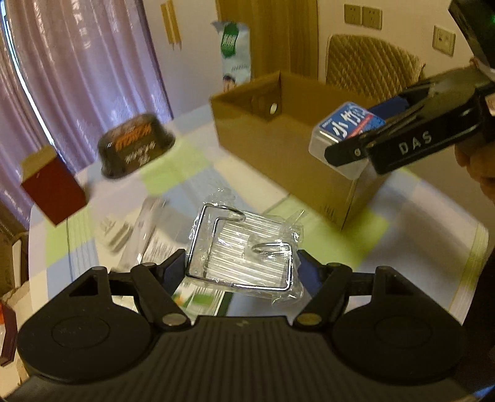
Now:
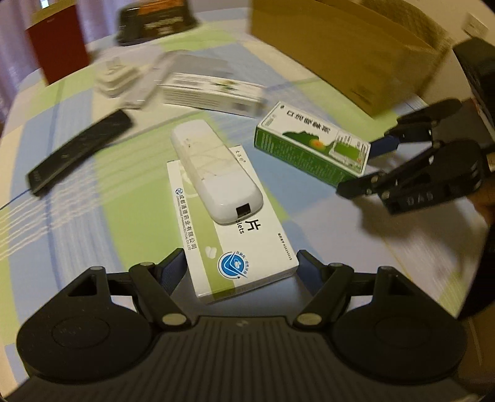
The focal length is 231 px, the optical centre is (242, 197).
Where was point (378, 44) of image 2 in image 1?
[331, 168]
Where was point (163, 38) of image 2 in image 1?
[144, 167]
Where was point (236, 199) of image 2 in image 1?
hidden
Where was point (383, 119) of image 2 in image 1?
[353, 226]
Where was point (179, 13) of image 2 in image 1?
[151, 138]
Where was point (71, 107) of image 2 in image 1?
[83, 260]
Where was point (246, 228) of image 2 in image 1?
hidden
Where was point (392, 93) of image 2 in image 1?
[356, 204]
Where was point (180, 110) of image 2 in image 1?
hidden
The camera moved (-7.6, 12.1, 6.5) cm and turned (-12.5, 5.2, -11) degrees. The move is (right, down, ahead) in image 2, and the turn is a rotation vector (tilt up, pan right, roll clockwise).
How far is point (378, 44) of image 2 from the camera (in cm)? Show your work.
Same point in image 1: (331, 168)
Lens distortion: too large to triangulate
Depth by eye ~ 21.2 cm
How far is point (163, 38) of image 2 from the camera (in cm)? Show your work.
Same point in image 1: (144, 167)
Lens distortion: too large to triangulate
Depth by eye ~ 38.9 cm
